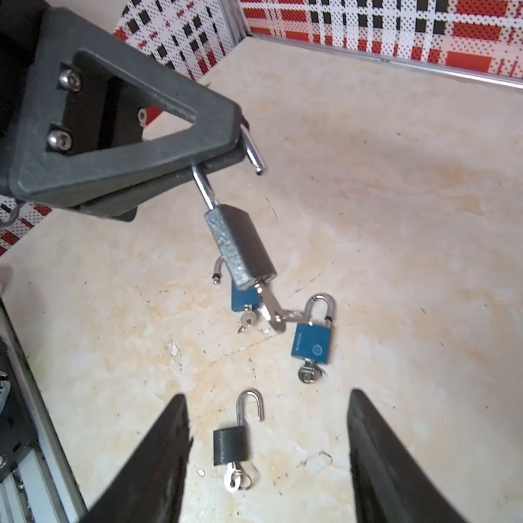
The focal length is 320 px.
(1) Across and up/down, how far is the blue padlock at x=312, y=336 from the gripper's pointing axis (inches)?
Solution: Right by 2.2 inches, then down by 6.1 inches.
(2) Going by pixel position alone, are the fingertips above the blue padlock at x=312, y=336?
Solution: No.
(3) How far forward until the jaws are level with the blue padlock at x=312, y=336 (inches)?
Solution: 7.6 inches.
